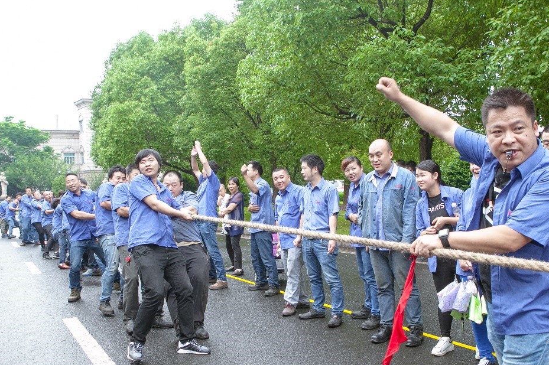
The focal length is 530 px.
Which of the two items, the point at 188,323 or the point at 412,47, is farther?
the point at 412,47

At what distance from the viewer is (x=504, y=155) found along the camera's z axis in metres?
2.29

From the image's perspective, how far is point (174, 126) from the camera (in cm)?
2691

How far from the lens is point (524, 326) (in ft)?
7.31

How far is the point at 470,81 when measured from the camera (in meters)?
11.7

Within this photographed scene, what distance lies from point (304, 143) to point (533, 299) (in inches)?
627

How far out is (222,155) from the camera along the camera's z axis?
2423 cm

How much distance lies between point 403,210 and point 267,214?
3.73 meters

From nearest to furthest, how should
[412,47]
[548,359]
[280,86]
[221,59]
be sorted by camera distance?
[548,359] → [412,47] → [280,86] → [221,59]

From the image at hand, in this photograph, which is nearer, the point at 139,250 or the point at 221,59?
the point at 139,250

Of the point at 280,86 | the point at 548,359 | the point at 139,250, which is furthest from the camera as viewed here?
the point at 280,86

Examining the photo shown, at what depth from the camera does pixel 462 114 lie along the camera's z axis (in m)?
13.3

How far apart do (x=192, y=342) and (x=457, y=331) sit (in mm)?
2941

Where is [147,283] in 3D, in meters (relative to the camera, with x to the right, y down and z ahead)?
(-1.25, 1.00, 5.21)

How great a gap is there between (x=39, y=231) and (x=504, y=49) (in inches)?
557

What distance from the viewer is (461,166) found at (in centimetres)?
2223

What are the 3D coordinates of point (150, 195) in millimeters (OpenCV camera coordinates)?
(-1254, 129, 5385)

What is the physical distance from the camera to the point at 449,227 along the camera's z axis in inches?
207

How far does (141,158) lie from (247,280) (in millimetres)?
4594

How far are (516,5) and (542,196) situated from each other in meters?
10.3

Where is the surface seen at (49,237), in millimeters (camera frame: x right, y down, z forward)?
(-6280, 1546, 14895)

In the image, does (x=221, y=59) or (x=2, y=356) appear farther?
(x=221, y=59)

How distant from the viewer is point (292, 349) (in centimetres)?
545
